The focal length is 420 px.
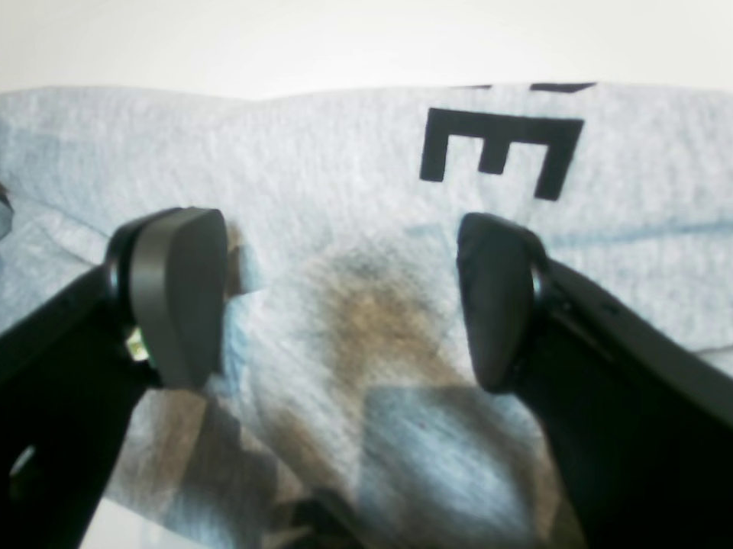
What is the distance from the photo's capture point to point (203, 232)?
0.09 m

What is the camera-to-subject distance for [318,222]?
0.425 ft

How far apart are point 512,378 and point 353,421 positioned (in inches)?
2.03

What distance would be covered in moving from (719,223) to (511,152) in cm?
5.1

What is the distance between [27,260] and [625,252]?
192 mm

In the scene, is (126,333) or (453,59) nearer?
(126,333)

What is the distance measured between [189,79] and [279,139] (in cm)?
4.7

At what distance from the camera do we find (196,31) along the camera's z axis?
146mm

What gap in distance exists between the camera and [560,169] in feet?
0.37

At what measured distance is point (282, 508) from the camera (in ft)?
0.41

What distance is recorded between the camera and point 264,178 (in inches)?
5.25

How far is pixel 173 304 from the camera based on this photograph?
0.08 meters

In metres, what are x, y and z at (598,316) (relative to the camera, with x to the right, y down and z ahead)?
(0.035, 0.006, 0.066)

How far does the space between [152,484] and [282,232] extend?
0.09 meters

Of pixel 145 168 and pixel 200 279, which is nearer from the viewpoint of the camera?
pixel 200 279

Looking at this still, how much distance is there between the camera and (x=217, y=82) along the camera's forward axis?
142 millimetres

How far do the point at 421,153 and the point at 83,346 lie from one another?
96 millimetres

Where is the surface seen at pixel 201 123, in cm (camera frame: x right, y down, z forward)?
(-5.7, -5.2, 14.0)

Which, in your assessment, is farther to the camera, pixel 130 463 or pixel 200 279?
pixel 130 463

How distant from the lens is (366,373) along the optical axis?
4.78 inches

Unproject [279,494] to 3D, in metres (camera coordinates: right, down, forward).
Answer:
(-0.027, 0.068, 0.127)
